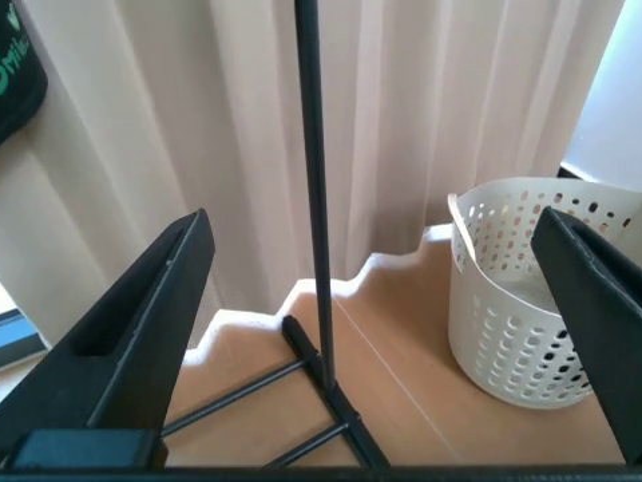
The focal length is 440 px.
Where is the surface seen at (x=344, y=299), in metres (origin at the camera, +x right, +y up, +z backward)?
(0.058, -0.142, -1.067)

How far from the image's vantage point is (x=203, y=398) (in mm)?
887

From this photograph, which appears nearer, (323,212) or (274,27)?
(323,212)

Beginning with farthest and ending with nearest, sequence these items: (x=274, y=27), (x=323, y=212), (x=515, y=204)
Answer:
(x=515, y=204)
(x=274, y=27)
(x=323, y=212)

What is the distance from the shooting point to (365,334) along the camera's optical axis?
986mm

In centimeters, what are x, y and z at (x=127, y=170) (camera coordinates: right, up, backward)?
(-29.3, 10.7, -67.7)

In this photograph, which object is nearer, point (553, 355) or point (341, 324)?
point (553, 355)

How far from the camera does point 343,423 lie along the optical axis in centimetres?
80.5

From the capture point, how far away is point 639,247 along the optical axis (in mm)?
796

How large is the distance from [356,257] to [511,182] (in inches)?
15.36

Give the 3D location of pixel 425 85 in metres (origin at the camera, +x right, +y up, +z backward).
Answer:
(0.205, 0.305, -0.841)

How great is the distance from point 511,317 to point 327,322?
0.290 m

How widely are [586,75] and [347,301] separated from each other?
2.782 ft

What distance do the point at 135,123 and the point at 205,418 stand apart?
554mm

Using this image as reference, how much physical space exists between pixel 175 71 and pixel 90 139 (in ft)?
0.523

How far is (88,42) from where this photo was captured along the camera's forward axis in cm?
57.8

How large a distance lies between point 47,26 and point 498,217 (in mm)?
828

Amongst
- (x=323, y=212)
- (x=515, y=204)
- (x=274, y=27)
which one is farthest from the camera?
(x=515, y=204)

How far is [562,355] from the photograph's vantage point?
66.9 centimetres

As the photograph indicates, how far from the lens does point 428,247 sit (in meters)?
1.199

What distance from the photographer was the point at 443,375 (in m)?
0.895

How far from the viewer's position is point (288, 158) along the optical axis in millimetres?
864

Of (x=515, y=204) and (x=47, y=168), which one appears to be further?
(x=515, y=204)
